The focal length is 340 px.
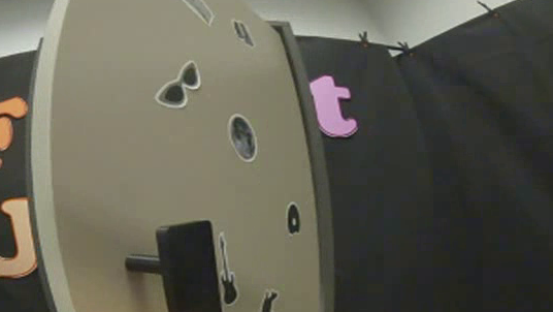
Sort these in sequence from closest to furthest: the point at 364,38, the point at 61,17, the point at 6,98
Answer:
1. the point at 61,17
2. the point at 6,98
3. the point at 364,38

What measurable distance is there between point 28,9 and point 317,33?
1815mm

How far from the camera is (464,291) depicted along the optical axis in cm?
91.6

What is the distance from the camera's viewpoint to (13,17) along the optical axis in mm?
1362

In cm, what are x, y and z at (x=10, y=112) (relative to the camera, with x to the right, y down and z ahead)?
(-82.6, -20.0, 79.4)

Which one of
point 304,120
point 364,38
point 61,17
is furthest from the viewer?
point 364,38

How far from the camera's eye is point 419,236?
1.053 meters

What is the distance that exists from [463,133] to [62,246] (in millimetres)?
1211

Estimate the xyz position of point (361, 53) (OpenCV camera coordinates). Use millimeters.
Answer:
(353, -466, 1232)

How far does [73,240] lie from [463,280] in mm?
1196

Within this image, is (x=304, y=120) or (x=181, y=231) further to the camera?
(x=304, y=120)

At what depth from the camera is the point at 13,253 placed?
70.6cm

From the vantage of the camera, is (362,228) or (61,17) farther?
(362,228)

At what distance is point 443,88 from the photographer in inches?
44.39

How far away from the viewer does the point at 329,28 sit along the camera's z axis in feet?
6.731

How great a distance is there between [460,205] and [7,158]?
1.489 metres

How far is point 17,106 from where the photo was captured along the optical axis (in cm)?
80.6

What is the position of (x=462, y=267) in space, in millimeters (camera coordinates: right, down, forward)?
(671, 389, 951)

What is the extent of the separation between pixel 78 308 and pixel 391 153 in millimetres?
1138

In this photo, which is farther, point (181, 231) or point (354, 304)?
point (354, 304)

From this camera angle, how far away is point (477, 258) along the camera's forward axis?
91.1cm

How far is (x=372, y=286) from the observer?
97.5 centimetres

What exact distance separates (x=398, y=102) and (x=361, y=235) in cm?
57.6
